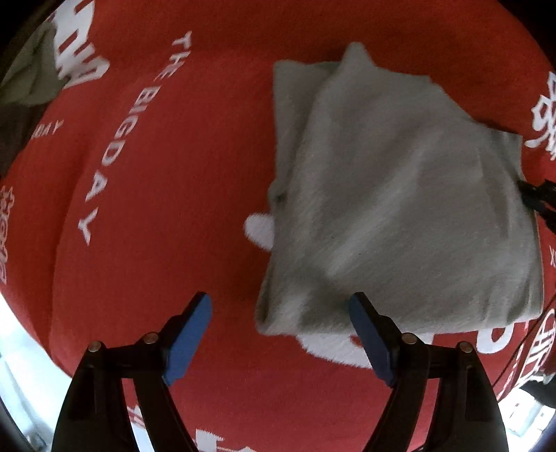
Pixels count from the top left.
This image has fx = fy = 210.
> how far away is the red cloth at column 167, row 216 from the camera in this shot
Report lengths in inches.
5.9 in
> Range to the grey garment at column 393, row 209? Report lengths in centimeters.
14.2 cm
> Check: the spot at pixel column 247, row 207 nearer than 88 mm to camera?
no
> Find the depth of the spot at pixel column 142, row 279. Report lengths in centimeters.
14.3 cm
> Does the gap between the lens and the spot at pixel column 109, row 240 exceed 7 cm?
yes
